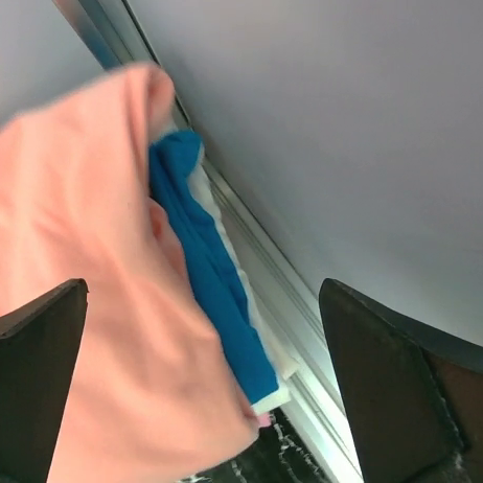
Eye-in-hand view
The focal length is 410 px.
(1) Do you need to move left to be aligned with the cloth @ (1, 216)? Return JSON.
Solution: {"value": true}
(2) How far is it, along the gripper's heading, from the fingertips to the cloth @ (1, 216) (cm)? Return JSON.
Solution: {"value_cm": 8.1}
